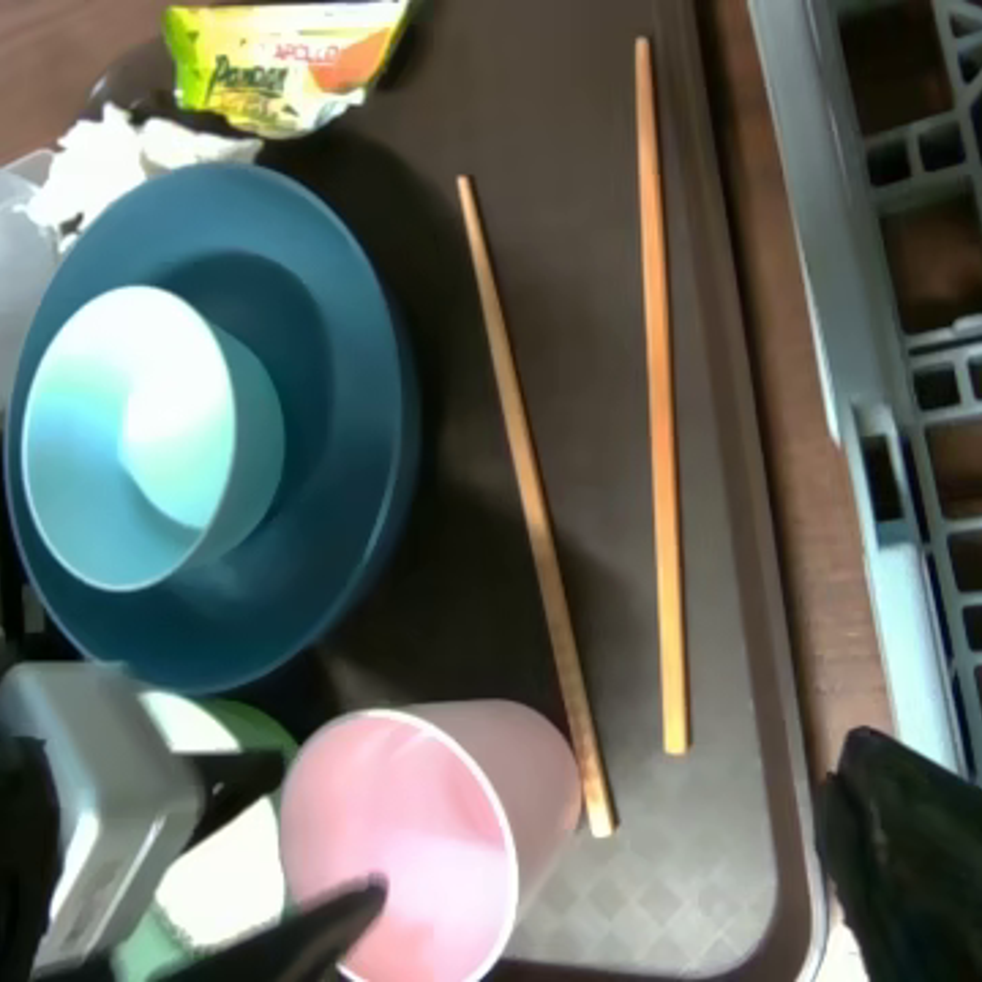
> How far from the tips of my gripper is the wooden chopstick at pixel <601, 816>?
Close to 221 mm.
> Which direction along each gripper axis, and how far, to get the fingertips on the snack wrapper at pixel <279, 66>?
It needs 63 mm left, 78 mm up and 332 mm forward.
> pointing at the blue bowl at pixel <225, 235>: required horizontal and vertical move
Move the gripper 83 mm left and 15 mm up.
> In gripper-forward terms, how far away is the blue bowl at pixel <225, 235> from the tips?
Roughly 295 mm.
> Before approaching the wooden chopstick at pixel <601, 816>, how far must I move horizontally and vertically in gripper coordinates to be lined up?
In the gripper's frame, pointing the fingers straight at the wooden chopstick at pixel <601, 816> calls for a shift of 58 mm right and 151 mm down.
